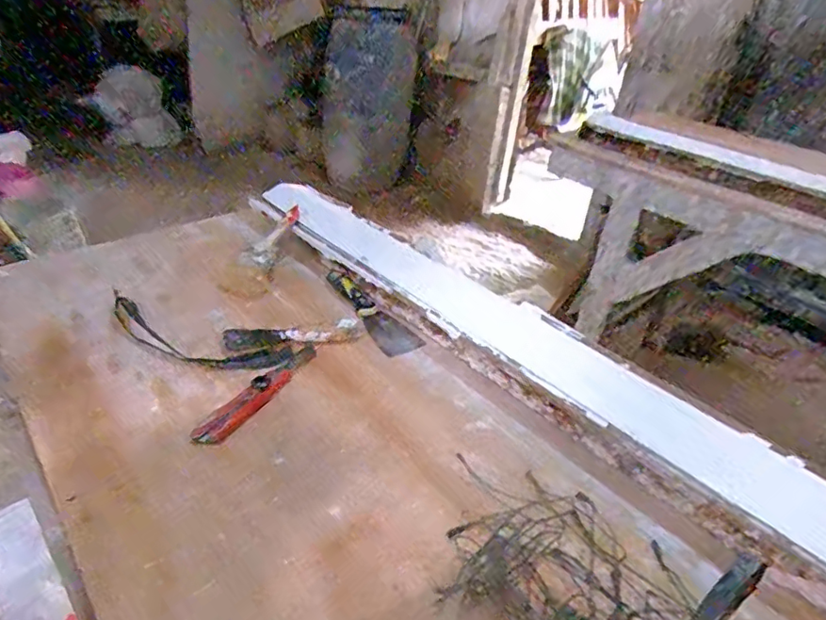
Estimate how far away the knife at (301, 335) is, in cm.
71.1
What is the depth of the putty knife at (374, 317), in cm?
75.9
